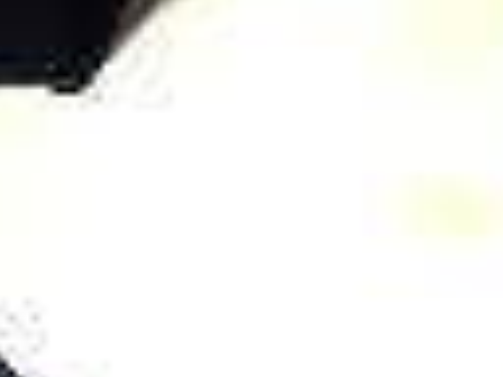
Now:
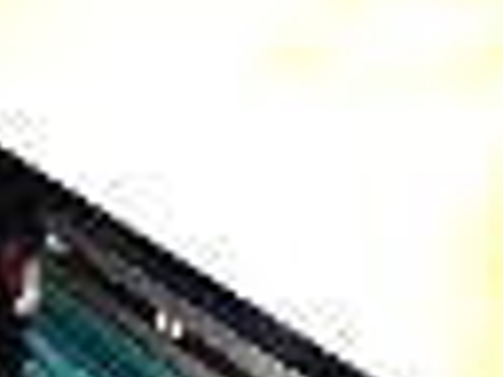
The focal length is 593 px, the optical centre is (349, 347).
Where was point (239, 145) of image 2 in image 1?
[137, 327]
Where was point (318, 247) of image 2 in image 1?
out of view
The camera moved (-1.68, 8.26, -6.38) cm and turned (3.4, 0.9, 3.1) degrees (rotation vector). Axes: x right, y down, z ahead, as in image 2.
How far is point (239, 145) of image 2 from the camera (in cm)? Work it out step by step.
Same point in image 1: (137, 327)
Lens distortion: too large to triangulate
Depth ≈ 21.4 cm
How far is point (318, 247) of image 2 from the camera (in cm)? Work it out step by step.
Same point in image 1: out of view, so can't triangulate
Depth ≈ 21.1 cm
